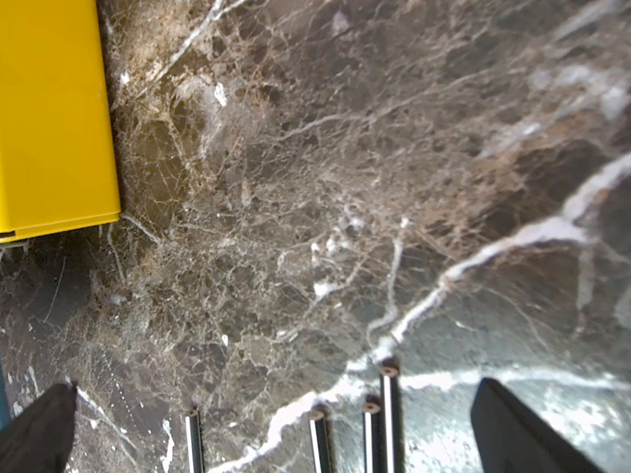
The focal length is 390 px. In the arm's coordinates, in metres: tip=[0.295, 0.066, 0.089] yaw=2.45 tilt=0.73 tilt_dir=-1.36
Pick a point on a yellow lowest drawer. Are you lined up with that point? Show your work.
Yellow lowest drawer: pixel (36, 43)
Where the gripper would land if lowered straight down: (380, 310)
Offset right in the image ≈ -0.163 m
Offset up in the image ≈ 0.113 m
Image right, in the arm's axes = (cos(yaw), sin(yaw)) = (cos(2.45), sin(2.45)) = (-0.770, 0.638)
Image up, in the arm's axes = (-sin(yaw), cos(yaw)) = (-0.638, -0.770)
Move = offset right * image right + offset up * image up = -0.163 * (-0.770, 0.638) + 0.113 * (-0.638, -0.770) = (0.053, -0.191) m
New position = tip + move = (0.295, 0.066) + (0.053, -0.191) = (0.348, -0.125) m
Distance to move = sqrt(0.053^2 + (-0.191)^2) = 0.198 m
Lined up (within 0.02 m)? 0.198 >= 0.02, so no
